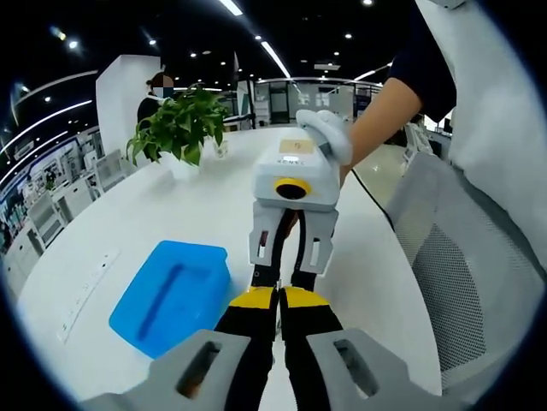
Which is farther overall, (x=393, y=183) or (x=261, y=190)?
(x=393, y=183)

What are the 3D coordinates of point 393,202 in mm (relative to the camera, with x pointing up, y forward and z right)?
(8, 341, 258)

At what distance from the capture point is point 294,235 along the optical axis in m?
0.319

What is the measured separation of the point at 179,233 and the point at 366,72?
6.738 m

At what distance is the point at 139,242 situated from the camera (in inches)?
12.29

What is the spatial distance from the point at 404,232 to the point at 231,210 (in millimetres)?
385

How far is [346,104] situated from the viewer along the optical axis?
4.947 meters

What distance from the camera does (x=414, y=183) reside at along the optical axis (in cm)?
29.2

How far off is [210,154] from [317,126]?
887mm

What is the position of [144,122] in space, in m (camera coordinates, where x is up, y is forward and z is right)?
(0.335, 0.522, -0.536)

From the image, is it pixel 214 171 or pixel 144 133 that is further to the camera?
pixel 214 171

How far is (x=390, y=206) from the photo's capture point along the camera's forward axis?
34.9 cm

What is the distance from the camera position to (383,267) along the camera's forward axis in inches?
9.20

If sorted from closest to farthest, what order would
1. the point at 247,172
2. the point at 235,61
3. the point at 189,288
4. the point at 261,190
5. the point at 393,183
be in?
the point at 261,190 < the point at 189,288 < the point at 247,172 < the point at 235,61 < the point at 393,183

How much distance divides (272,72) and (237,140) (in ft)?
16.423

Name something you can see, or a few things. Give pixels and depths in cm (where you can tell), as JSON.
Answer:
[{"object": "potted plant", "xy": [179, 128], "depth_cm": 46.7}, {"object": "mesh chair", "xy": [461, 282]}]

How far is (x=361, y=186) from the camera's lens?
0.473m

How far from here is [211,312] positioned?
177 mm
